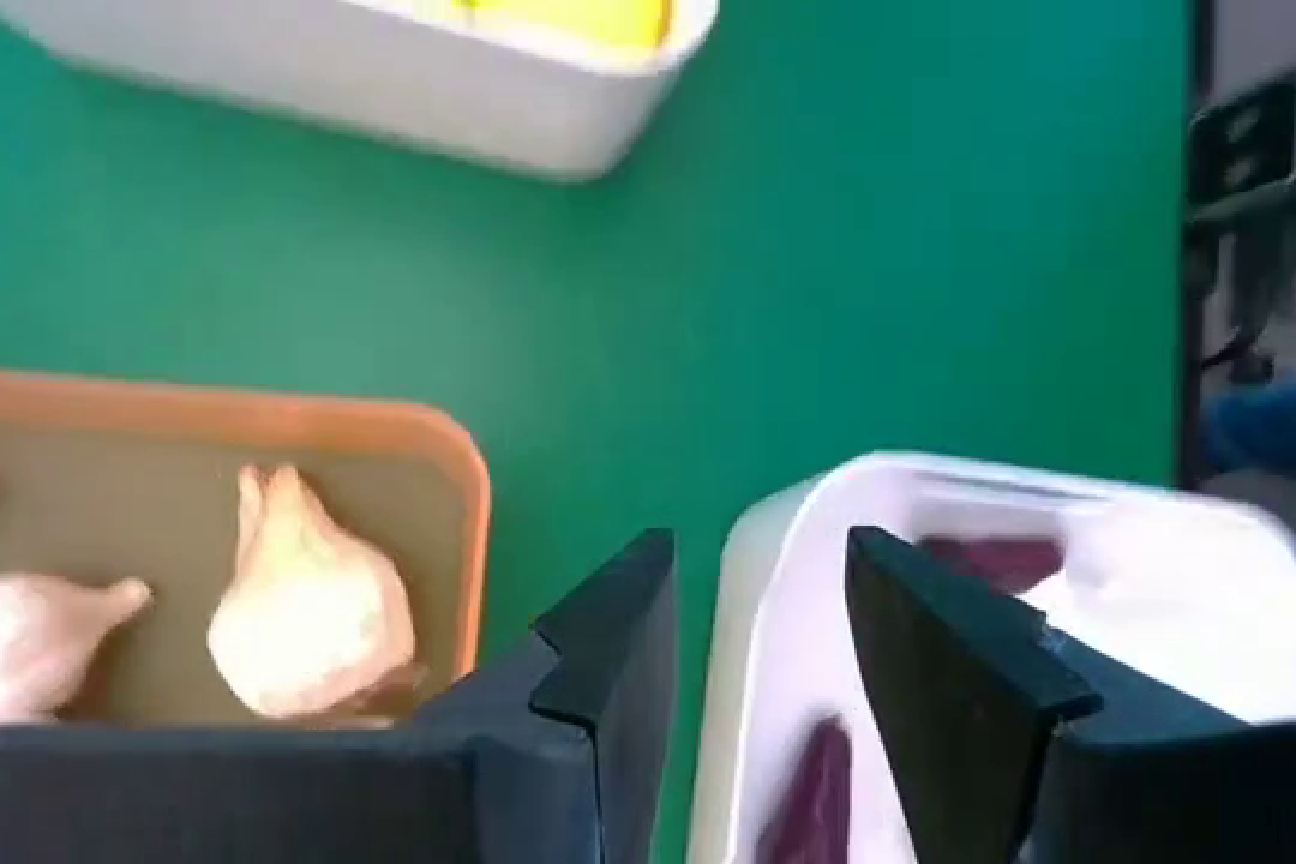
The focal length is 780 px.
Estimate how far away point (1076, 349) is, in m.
0.284
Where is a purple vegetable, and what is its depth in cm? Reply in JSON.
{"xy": [807, 829], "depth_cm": 23.5}
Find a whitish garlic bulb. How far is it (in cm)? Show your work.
Pixel: (310, 634)
Endpoints: (233, 582), (409, 617)
Apparent size = sqrt((409 - 233)^2 + (617 - 582)^2) = 179 px
Real size ≈ 4.3 cm
Distance = focal length * real size / apparent size = 780 * 4.3 / 179 = 18.7 cm
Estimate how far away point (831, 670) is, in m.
0.249
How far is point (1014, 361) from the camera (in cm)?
27.8
